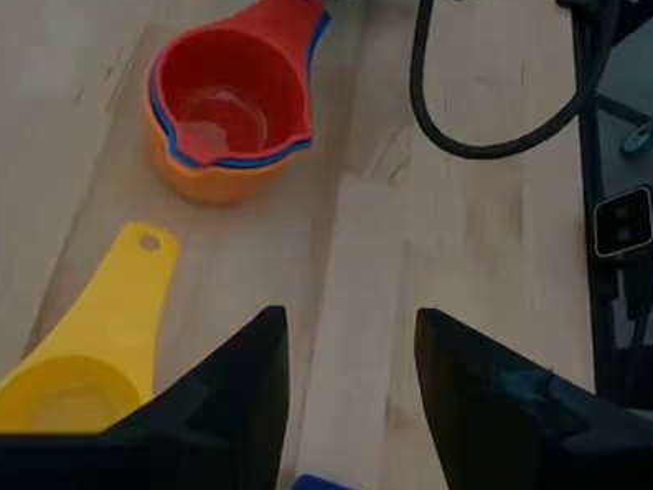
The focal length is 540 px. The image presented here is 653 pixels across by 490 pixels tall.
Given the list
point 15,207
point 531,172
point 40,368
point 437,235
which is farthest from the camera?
point 531,172

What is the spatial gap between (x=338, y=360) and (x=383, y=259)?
73 millimetres

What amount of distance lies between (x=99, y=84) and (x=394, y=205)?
7.76 inches

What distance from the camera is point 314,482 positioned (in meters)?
0.272

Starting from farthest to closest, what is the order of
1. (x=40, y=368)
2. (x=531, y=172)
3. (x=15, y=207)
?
(x=531, y=172), (x=15, y=207), (x=40, y=368)

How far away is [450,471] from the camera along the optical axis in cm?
8.9

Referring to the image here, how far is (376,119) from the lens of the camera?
378 millimetres

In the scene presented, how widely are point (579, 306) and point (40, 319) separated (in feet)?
1.147

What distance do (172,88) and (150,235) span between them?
0.260ft

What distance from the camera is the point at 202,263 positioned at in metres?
0.294

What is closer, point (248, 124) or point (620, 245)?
point (248, 124)

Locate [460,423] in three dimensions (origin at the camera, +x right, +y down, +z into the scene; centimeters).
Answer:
(2.1, 2.8, 8.4)

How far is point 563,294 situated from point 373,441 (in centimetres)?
18.6

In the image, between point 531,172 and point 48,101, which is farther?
point 531,172

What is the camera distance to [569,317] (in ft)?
1.260

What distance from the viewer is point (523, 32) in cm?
47.2

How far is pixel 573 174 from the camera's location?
0.434m

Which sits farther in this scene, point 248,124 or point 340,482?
point 248,124

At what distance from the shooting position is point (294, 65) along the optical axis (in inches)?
11.04

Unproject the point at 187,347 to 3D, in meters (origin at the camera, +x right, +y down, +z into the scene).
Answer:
(-0.073, 0.053, 0.276)

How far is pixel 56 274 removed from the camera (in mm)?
263

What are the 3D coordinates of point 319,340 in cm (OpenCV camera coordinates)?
(-0.4, 5.5, 30.6)

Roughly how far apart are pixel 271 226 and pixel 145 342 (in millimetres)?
108
